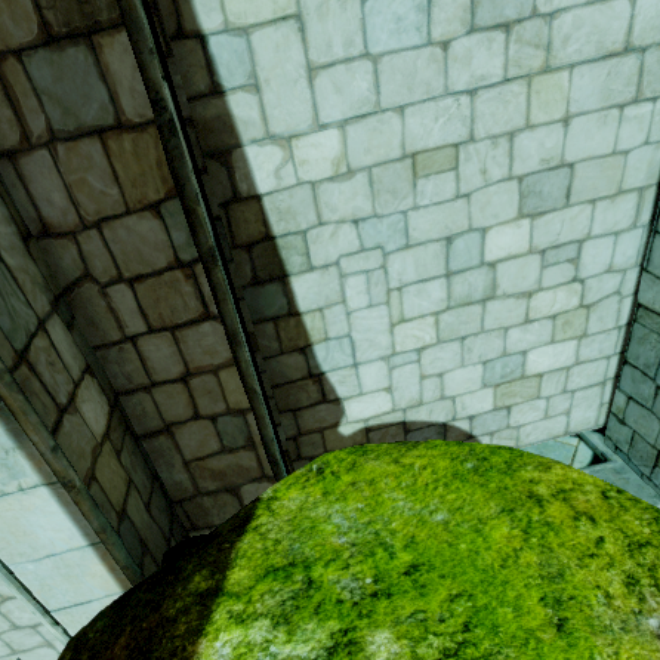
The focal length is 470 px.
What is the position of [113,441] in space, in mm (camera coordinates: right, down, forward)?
(-1431, 745, 2977)

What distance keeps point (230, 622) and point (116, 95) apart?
2542mm

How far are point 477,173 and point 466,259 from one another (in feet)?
2.23

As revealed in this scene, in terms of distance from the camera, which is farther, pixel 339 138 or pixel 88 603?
pixel 339 138

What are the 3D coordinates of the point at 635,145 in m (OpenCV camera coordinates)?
(2.38, -1.41, 4.06)

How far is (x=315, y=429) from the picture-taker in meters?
4.69

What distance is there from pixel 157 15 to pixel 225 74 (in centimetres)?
48

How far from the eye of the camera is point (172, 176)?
109 inches

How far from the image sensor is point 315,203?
3.72 m

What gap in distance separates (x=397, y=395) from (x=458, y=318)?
941 millimetres

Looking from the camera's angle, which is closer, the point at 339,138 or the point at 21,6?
the point at 21,6

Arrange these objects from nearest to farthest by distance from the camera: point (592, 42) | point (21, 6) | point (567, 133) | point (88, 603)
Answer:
point (21, 6)
point (88, 603)
point (592, 42)
point (567, 133)

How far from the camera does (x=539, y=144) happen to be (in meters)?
3.88

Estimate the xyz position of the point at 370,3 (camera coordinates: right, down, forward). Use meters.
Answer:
(0.24, -2.02, 3.25)

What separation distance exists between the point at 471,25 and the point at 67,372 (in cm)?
340

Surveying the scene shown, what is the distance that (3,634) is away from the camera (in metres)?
3.21

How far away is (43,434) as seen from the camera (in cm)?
216

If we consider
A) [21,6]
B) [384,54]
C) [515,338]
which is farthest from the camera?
[515,338]

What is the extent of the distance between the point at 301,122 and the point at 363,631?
10.5ft

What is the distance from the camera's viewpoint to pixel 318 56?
130 inches

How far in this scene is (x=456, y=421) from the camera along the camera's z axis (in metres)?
5.01

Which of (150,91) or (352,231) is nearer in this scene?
(150,91)

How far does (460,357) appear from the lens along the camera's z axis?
465 centimetres
